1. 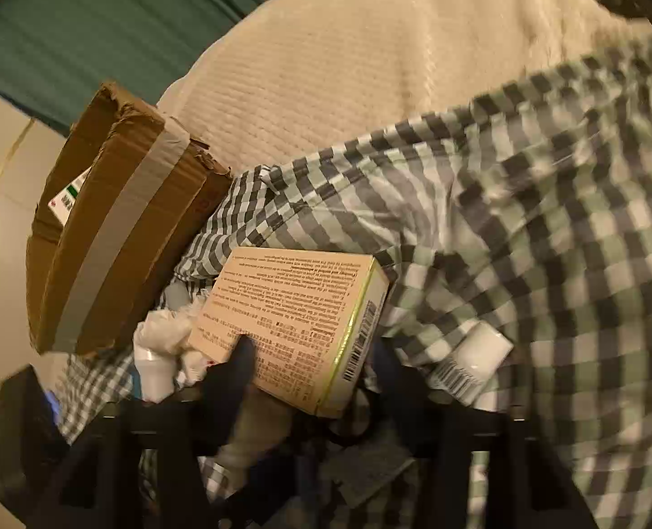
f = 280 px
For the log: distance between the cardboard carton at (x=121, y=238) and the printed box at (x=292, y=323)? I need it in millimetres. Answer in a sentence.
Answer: The distance of the cardboard carton at (x=121, y=238) from the printed box at (x=292, y=323) is about 187 millimetres.
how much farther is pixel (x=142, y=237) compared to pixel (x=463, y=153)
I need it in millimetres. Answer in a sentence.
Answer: Pixel (x=142, y=237) sits deeper in the scene than pixel (x=463, y=153), by 83 millimetres.
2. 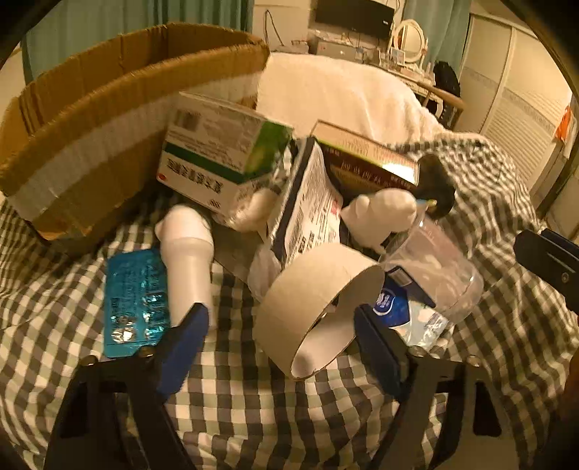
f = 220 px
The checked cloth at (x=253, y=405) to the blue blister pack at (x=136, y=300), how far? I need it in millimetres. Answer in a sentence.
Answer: The distance separating the checked cloth at (x=253, y=405) and the blue blister pack at (x=136, y=300) is roughly 109 millimetres.
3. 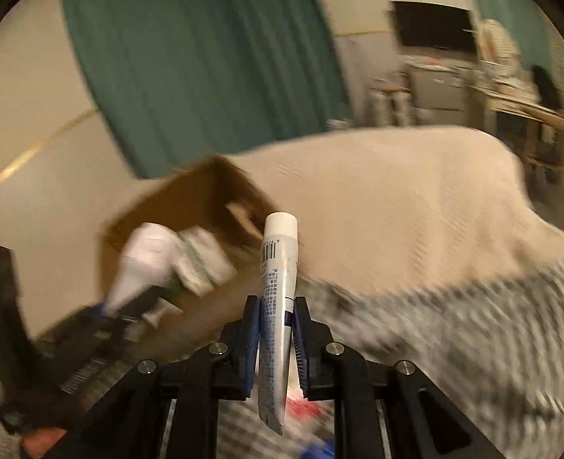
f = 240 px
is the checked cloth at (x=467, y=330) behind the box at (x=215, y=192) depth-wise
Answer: No
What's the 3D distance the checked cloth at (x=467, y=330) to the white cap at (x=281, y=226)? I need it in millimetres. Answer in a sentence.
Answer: The distance from the checked cloth at (x=467, y=330) to the white cap at (x=281, y=226) is 255 millimetres.
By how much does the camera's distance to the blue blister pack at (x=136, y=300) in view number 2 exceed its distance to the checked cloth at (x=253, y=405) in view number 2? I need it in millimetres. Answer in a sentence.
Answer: The camera's distance to the blue blister pack at (x=136, y=300) in view number 2 is greater than its distance to the checked cloth at (x=253, y=405) in view number 2 by 26 millimetres.
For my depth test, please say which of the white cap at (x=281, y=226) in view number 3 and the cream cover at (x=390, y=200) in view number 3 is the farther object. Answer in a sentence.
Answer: Of the white cap at (x=281, y=226) in view number 3 and the cream cover at (x=390, y=200) in view number 3, the camera is farther from the cream cover.
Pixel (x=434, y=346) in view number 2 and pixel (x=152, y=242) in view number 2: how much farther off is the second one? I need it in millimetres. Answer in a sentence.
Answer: The distance from the camera to pixel (x=152, y=242) in view number 2 exceeds that to pixel (x=434, y=346) in view number 2 by 42 millimetres.
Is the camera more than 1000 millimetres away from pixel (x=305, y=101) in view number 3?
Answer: Yes
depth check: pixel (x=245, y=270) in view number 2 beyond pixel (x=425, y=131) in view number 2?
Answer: No
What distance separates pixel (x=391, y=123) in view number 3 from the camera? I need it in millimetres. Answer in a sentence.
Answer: Pixel (x=391, y=123) in view number 3 has a depth from the camera of 1502 millimetres.
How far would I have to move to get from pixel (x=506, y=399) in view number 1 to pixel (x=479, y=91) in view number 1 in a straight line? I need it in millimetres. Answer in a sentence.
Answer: The estimated distance from pixel (x=479, y=91) in view number 1 to pixel (x=506, y=399) in view number 1 is 190 millimetres.
